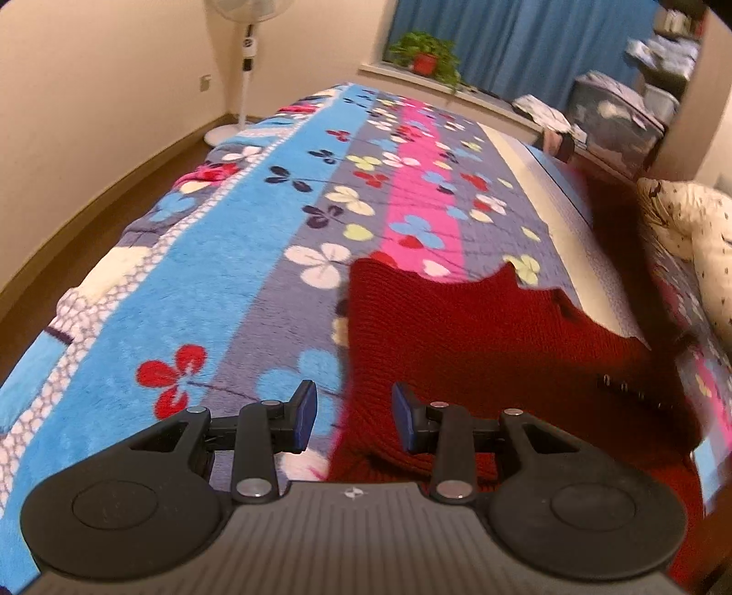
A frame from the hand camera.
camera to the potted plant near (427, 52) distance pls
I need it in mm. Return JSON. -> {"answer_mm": 1530}
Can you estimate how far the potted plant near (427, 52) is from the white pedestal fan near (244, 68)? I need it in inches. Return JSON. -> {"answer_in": 40}
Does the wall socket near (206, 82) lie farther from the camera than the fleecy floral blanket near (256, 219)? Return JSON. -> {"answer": true}
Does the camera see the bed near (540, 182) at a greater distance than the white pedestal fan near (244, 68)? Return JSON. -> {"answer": false}
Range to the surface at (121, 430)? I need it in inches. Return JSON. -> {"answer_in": 7}
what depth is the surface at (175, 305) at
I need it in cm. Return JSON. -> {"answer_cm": 27}
